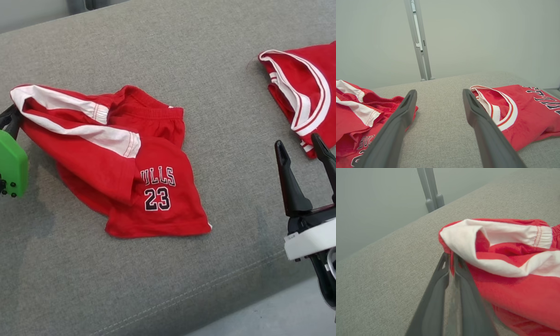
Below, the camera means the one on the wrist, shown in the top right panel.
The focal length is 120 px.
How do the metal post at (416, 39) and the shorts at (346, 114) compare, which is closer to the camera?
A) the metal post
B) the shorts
B

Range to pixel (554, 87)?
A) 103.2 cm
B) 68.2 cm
A

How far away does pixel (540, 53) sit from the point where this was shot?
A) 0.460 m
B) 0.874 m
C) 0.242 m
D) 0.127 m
B

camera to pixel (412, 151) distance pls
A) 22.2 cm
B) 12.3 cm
A

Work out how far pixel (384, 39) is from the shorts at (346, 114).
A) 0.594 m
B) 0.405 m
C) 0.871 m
A

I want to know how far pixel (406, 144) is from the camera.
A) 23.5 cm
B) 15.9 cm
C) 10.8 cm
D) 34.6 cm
A

